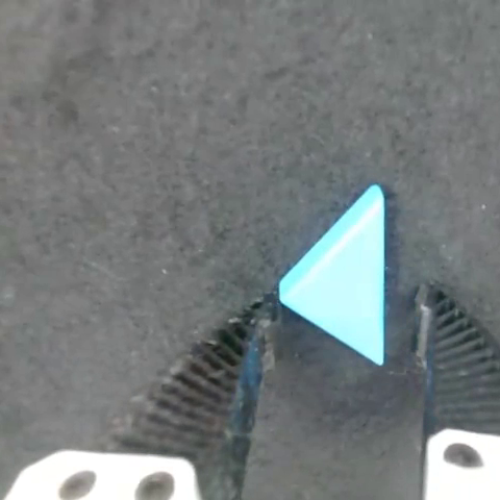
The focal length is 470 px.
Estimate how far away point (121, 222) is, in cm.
10.9
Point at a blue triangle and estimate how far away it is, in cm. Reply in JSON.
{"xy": [333, 286], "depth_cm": 11.8}
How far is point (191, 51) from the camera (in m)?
0.095
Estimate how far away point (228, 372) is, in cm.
9.7
